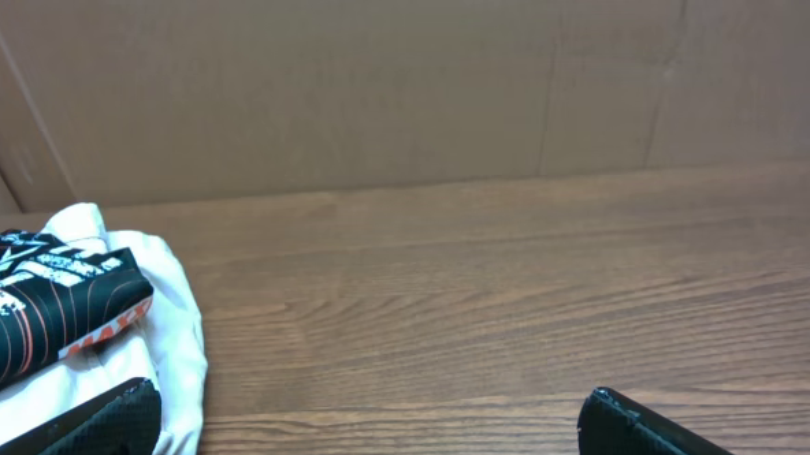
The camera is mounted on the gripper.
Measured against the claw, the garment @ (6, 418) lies left.
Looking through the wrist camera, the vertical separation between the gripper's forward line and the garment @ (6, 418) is 10 centimetres down.
